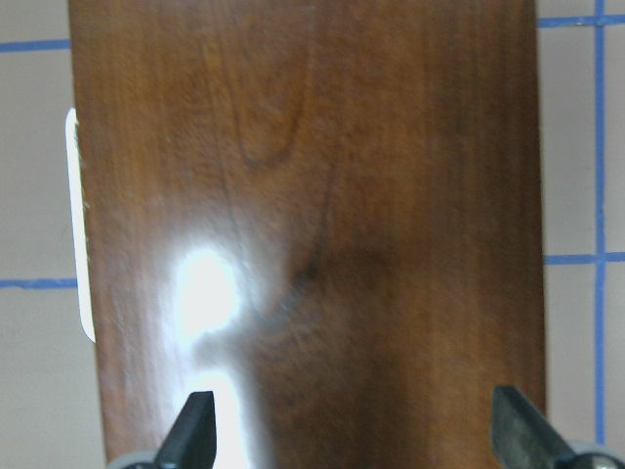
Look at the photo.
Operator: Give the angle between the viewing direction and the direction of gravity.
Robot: approximately 4°
